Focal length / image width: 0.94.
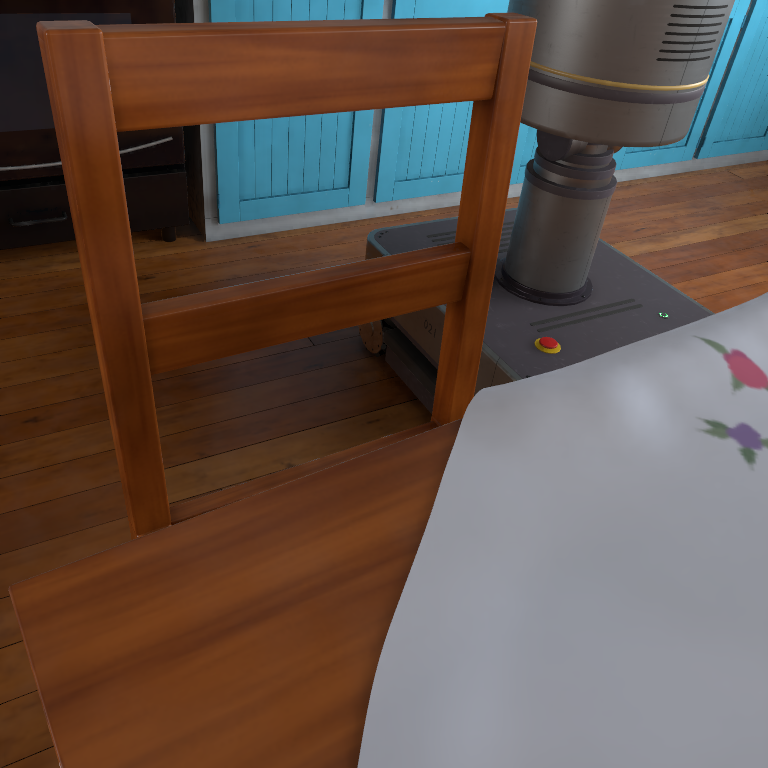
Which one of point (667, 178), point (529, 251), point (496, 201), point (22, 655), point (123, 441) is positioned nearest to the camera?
point (123, 441)

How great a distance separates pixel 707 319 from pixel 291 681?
382 millimetres

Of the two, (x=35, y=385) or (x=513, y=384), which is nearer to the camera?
(x=513, y=384)

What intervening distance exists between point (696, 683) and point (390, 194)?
2.09 meters

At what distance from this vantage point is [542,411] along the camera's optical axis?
39.7 cm

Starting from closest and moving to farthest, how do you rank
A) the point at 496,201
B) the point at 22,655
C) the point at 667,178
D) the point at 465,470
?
the point at 465,470 < the point at 496,201 < the point at 22,655 < the point at 667,178

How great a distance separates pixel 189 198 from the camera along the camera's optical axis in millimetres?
2121

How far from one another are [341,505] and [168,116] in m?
0.32

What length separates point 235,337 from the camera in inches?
24.72

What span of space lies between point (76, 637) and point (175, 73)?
37.3cm

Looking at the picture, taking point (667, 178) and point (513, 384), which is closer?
point (513, 384)

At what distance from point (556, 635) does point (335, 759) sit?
10.1cm

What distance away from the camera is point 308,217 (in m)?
2.17

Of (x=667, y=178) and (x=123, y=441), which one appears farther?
(x=667, y=178)

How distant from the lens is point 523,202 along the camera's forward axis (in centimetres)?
138.3

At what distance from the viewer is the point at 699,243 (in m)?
2.39

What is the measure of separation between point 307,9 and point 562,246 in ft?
3.14

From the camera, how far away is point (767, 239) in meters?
2.48

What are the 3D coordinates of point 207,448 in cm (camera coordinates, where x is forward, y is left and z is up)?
(141.5, 34.4, -12.6)

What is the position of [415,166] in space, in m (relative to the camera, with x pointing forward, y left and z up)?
(2.241, -0.097, 0.671)

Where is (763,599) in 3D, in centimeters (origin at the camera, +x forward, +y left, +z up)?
(31.8, -16.6, -9.4)

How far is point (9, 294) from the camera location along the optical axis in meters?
1.76

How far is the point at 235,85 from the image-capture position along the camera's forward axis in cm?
51.3
